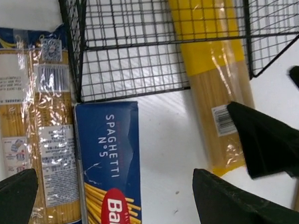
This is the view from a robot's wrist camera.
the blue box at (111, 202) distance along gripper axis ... 2.0in
